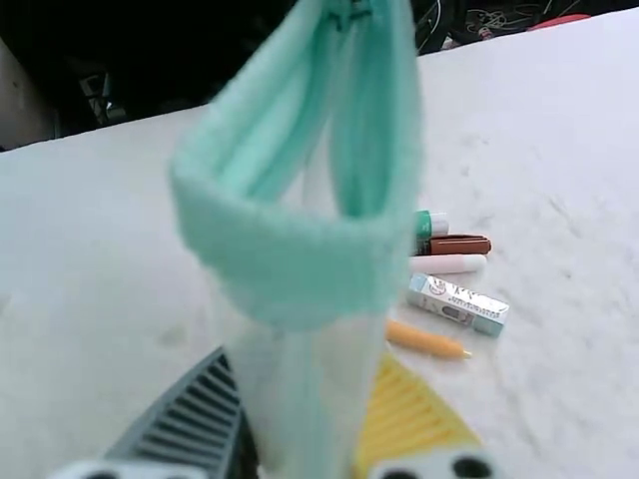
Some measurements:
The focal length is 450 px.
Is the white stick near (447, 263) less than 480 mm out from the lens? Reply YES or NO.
YES
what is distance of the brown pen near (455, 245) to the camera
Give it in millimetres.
316 mm
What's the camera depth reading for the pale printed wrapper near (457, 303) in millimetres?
273 mm
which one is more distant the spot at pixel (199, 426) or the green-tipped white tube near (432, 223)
The green-tipped white tube near (432, 223)
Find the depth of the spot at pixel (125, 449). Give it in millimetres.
84 mm
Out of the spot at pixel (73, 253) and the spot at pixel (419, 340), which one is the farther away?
The spot at pixel (73, 253)
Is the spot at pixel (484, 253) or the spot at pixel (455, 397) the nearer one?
The spot at pixel (455, 397)
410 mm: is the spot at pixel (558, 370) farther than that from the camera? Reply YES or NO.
NO
